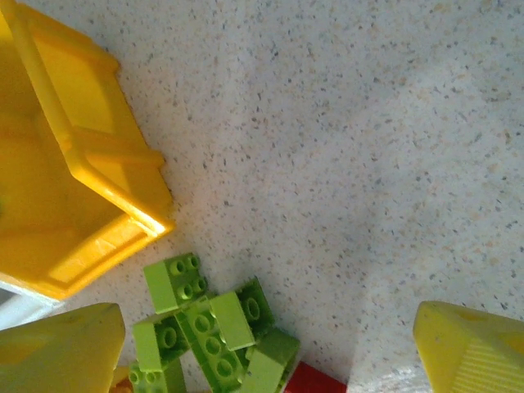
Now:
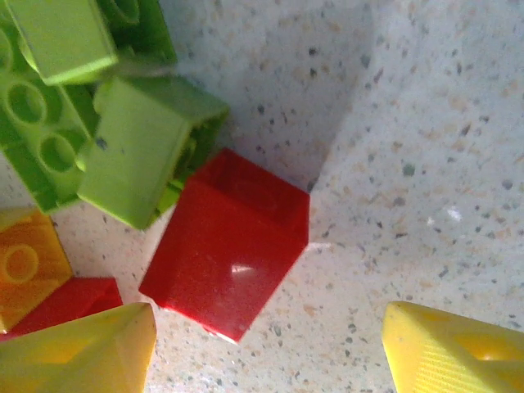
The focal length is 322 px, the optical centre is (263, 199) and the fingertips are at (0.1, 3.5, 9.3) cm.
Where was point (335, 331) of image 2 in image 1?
out of view
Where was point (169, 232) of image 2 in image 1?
out of view
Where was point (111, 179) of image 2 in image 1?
[253, 389]
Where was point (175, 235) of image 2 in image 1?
out of view
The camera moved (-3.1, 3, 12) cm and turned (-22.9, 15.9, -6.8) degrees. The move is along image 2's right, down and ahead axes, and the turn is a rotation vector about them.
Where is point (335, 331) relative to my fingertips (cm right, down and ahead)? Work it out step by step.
Match in image 1: out of view, so can't triangulate
Depth ≈ 12.1 cm
Right of the camera = (x − centre x) × depth / focal length = (335 − 263) × 12.1 / 322 = 2.7 cm
Down from the camera = (y − centre y) × depth / focal length = (331 − 199) × 12.1 / 322 = 5.0 cm
From the fingertips = (right, down, depth) − fingertips = (2.7, 5.0, 12.1) − (0.1, 3.5, 9.3) = (2.6, 1.5, 2.8) cm
Would the fingertips close on that exact spot? no
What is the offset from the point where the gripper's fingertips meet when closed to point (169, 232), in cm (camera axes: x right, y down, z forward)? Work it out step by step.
Match in image 1: out of view, so can't triangulate
Depth ≈ 7.9 cm
Right of the camera = (x − centre x) × depth / focal length = (169 − 263) × 7.9 / 322 = -2.3 cm
Down from the camera = (y − centre y) × depth / focal length = (232 − 199) × 7.9 / 322 = 0.8 cm
From the fingertips = (right, down, depth) − fingertips = (-2.3, 0.8, 7.9) − (0.1, 3.5, 9.3) = (-2.4, -2.7, -1.4) cm
Would the fingertips close on that exact spot? no
